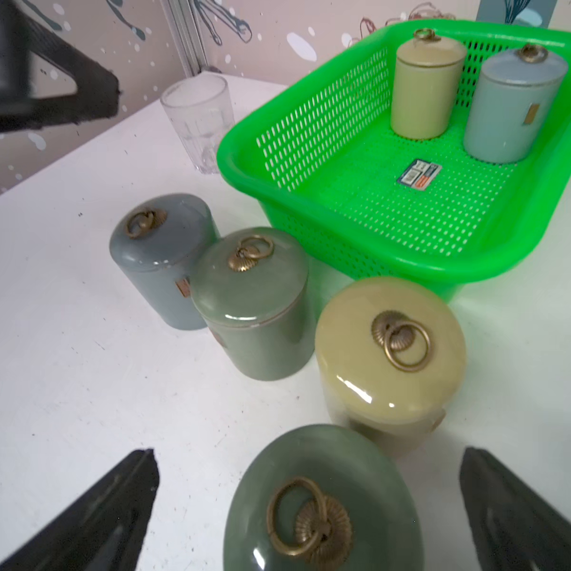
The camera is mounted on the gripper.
Compute the distance from the fingertips to the green basket @ 315,155. Tell me briefly.
Close to 345 mm.
How far off is the blue canister @ 163,236 from the fingertips in each gripper direction? Answer in a sentence.
Head 105 mm left, 12 mm up and 158 mm forward.
Would a move to the left bring the gripper in line with the tea canister @ 521,76?
no
Along the gripper's forward direction, how far do the fingertips have left to the tea canister @ 521,76? Tell me briefly.
Something like 306 mm.
